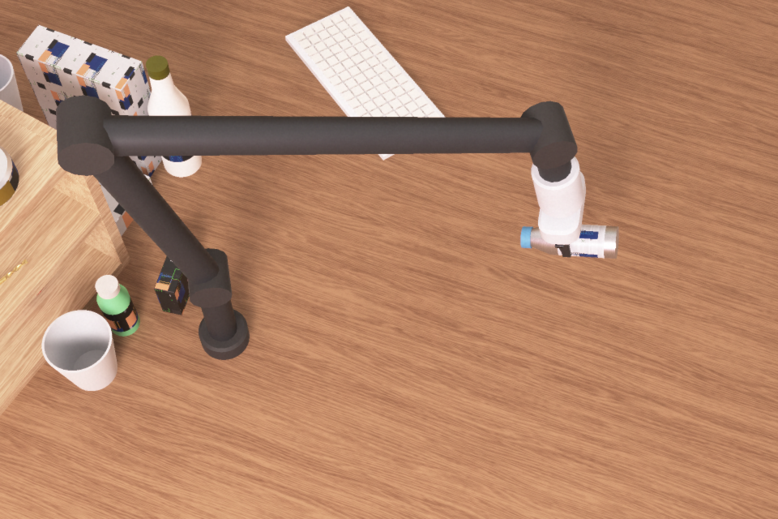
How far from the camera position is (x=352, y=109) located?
154.5 centimetres

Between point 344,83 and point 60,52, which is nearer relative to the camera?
point 60,52

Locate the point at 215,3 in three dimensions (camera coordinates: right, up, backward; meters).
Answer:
(-0.307, 0.452, -1.668)

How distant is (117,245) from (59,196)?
112 mm

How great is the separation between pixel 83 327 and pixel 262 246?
0.289 metres

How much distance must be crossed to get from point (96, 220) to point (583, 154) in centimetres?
76.6

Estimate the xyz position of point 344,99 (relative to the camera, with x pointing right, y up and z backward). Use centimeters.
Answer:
(-7.3, 26.3, -155.2)

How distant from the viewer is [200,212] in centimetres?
145.5

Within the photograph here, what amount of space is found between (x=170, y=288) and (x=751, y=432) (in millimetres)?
830

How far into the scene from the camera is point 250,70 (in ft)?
5.236

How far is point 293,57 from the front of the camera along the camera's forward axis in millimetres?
1614

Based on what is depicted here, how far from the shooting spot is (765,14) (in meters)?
1.701

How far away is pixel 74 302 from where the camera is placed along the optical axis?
135.3 cm

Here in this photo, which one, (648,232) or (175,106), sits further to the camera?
(648,232)

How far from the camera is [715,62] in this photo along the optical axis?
5.381 feet

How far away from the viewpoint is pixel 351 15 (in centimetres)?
164.3

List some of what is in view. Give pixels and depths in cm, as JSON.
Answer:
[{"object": "cup", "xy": [81, 349], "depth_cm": 131.9}]

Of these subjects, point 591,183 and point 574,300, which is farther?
point 591,183
